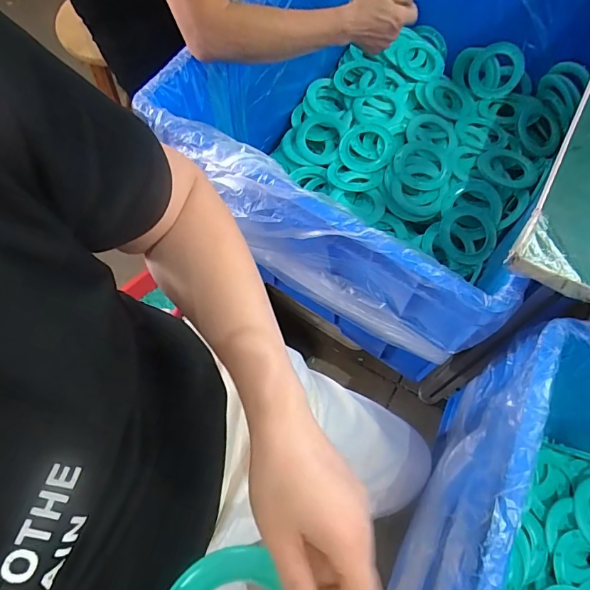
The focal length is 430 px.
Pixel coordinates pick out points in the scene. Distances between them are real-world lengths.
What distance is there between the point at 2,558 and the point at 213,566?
131mm

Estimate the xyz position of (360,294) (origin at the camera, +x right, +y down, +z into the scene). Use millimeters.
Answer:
(91, -1, 596)

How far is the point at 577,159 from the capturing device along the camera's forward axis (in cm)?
43.6

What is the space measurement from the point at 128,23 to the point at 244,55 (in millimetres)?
202

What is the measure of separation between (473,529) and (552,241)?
26.5 centimetres

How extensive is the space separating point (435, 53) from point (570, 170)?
0.631 m

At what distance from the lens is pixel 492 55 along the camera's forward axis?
0.869 m

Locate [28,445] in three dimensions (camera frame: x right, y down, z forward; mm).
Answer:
(-117, 66, 193)

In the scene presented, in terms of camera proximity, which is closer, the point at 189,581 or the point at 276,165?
the point at 189,581

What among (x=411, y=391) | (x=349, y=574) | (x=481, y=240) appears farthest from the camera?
(x=411, y=391)

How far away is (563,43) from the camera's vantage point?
0.825 metres

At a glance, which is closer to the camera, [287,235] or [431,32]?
[287,235]

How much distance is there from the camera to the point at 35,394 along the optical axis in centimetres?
19.2

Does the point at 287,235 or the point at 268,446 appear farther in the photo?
the point at 287,235

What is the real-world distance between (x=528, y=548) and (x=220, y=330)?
597 millimetres

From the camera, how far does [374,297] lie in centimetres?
58.8

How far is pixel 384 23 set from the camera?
59.3 cm

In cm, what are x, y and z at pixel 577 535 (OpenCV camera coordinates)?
(40.3, 34.2, 62.0)

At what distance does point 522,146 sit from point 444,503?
704mm

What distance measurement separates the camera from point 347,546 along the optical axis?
25.4 cm

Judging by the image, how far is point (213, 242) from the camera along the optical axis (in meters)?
0.340

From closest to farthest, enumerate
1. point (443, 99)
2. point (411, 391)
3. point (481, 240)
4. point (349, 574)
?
point (349, 574) < point (481, 240) < point (443, 99) < point (411, 391)

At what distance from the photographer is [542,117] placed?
0.867 metres
